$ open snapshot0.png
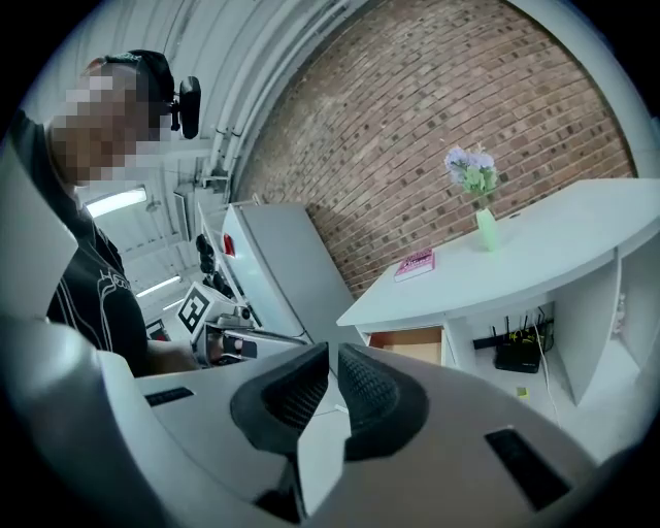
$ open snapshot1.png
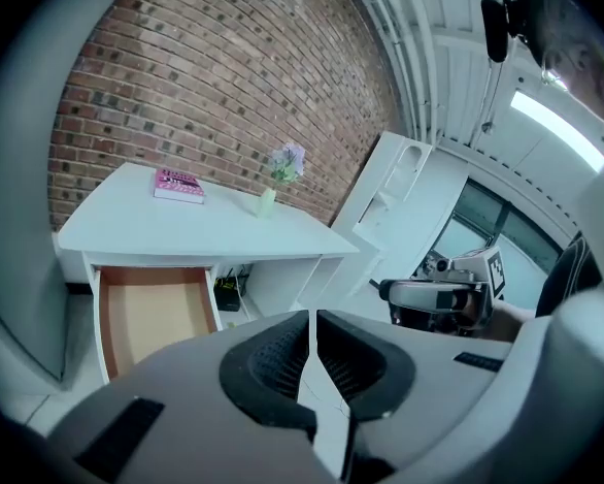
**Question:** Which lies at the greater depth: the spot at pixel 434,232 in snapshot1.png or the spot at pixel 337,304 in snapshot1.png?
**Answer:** the spot at pixel 434,232 in snapshot1.png

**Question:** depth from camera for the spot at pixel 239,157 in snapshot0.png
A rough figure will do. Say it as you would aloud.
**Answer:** one hundred fifty-eight centimetres

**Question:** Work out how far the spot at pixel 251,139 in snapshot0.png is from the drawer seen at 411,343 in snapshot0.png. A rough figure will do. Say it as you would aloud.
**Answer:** two hundred thirty-three centimetres

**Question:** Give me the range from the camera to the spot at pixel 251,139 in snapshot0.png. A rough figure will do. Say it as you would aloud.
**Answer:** one hundred forty centimetres

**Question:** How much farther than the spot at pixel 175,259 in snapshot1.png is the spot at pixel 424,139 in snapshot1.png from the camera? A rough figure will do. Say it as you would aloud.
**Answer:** one hundred forty-eight centimetres

